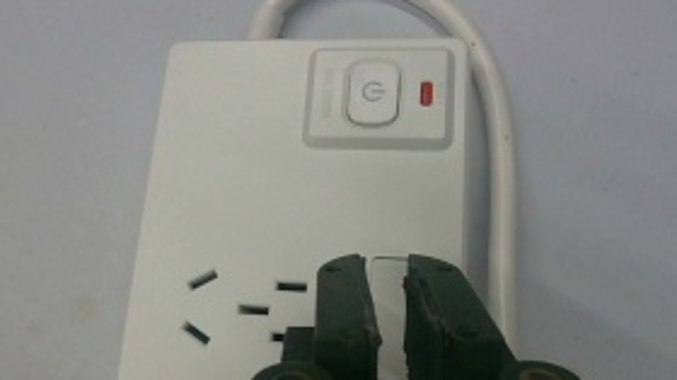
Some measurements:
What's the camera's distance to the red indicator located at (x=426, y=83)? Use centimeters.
roughly 13.5 centimeters
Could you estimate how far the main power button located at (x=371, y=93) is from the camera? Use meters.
roughly 0.136 meters
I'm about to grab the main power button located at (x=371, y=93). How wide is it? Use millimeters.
roughly 13 millimeters
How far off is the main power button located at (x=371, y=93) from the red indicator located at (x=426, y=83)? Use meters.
roughly 0.014 meters
